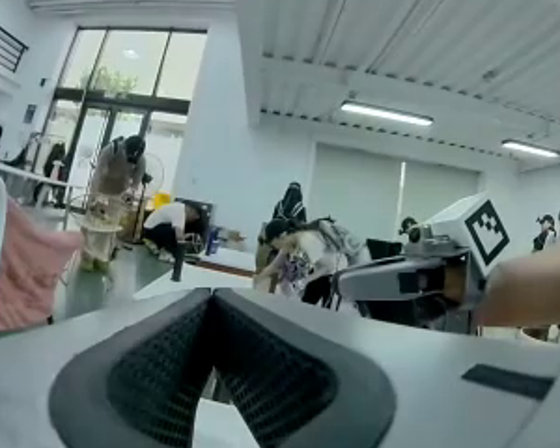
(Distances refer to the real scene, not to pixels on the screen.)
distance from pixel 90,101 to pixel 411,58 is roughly 5.50 metres
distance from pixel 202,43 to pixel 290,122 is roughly 2.44 metres
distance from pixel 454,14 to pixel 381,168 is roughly 3.41 metres
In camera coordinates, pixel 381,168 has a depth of 5.10 metres.
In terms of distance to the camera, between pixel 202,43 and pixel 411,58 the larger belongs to pixel 202,43.
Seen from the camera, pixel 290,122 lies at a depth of 4.73 metres.
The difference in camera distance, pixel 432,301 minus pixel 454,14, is -1.47 metres.
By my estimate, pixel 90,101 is 4.36 metres from the camera.
